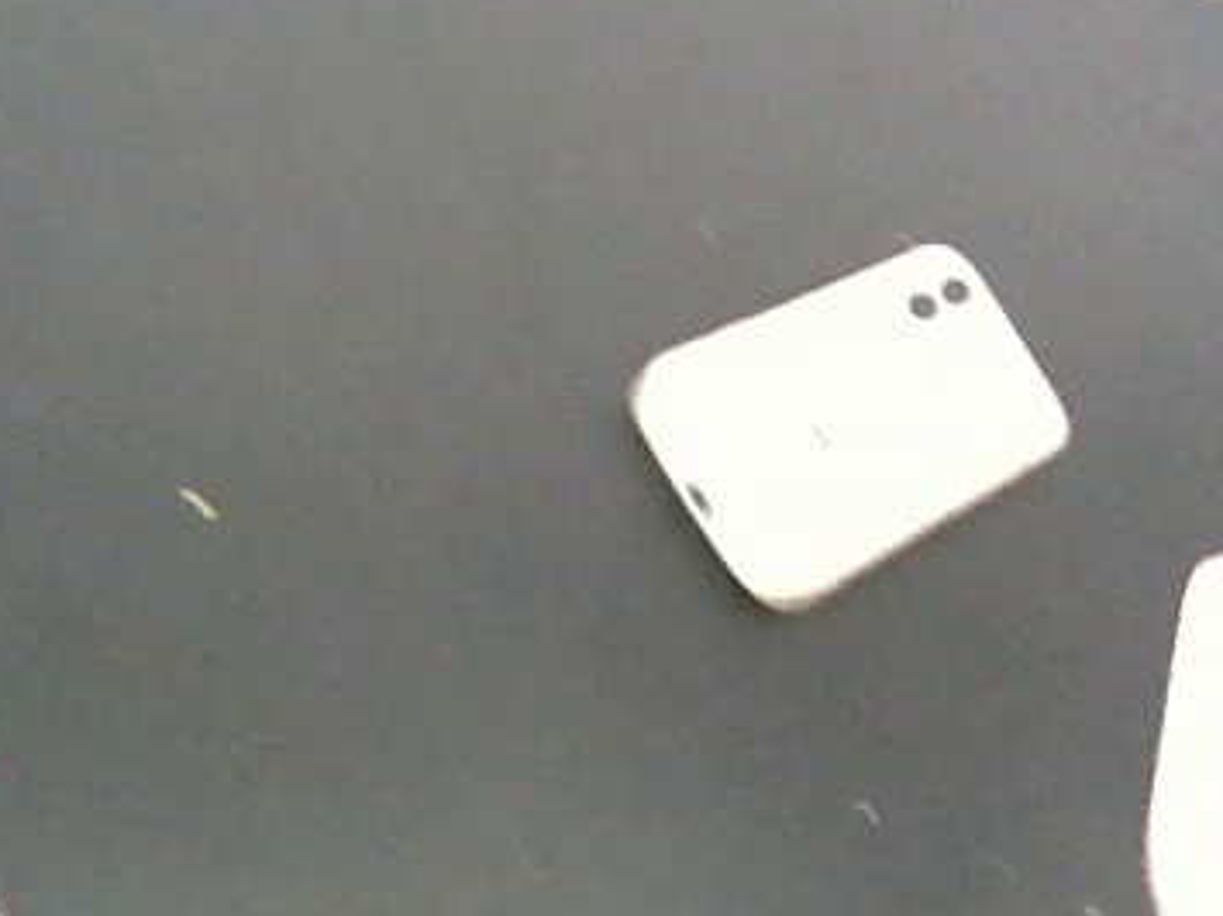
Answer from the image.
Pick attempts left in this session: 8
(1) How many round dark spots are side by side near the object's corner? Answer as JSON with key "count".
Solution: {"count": 2}
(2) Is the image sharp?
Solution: No, it is soft and grainy, with the brightest areas washed out.
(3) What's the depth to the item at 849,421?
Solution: 15.6 inches.
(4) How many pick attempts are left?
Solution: 8 pick attempts
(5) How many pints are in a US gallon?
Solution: There are 8 US pints in a US gallon.
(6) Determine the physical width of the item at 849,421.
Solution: 3.2 inches.
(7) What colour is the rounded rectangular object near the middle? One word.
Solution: White
